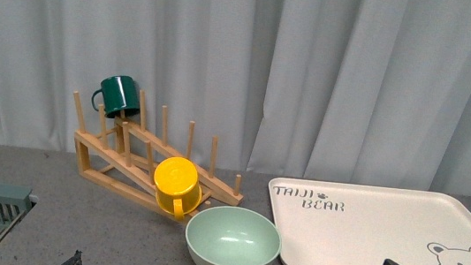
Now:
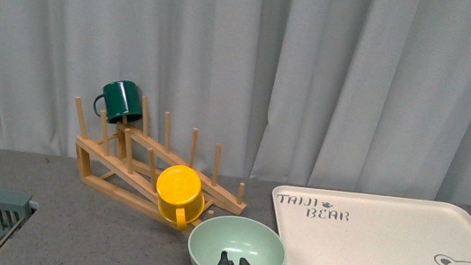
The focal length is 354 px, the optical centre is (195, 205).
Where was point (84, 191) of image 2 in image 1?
[83, 184]
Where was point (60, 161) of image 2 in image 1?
[59, 156]
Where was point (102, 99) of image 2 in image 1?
[99, 94]
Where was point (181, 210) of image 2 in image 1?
[178, 201]
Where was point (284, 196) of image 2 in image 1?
[280, 188]
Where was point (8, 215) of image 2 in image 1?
[8, 209]
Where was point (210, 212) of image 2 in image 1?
[207, 203]
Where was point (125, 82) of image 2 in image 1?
[123, 77]
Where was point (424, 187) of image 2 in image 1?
[418, 178]
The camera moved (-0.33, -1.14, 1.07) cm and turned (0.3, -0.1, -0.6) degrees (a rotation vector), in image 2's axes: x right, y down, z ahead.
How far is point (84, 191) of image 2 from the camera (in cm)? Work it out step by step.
Match in image 1: (83, 184)
Lens distortion: small
Corrected for the turn = (83, 184) rotated by (-0.3, 0.1, 0.6) degrees = (84, 185)
Disparity in y = 185 - 191 = -6 px, too small to triangulate
Estimated depth ≈ 68.6 cm
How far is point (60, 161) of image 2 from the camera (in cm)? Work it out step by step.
Match in image 1: (59, 156)
Lens distortion: small
Corrected for the turn = (59, 156) rotated by (-0.3, 0.1, 0.6) degrees = (60, 157)
Disparity in y = 157 - 161 = -4 px, too small to triangulate
Estimated depth ≈ 78.6 cm
